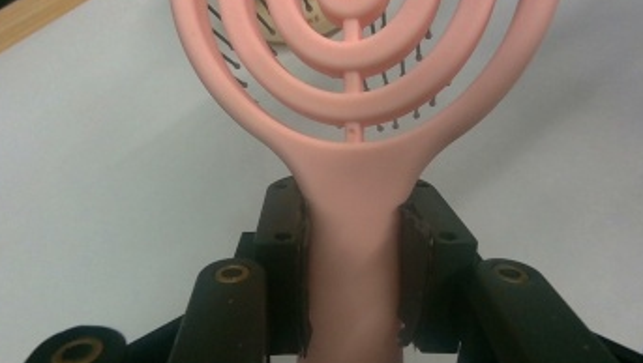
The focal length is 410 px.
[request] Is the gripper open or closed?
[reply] Closed around an object
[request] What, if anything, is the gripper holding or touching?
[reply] The gripper is holding the handle of a pink hairbrush.
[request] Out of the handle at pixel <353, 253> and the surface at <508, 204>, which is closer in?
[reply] The handle at pixel <353, 253>.
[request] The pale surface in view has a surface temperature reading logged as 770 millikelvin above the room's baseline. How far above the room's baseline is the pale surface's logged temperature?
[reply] It is logged as 770 millikelvin above the room's baseline.
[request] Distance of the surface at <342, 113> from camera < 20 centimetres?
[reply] Yes.
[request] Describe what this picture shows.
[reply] A black robotic gripper grips a pink hairbrush with curved, open rings and dark bristles above a plain pale surface.
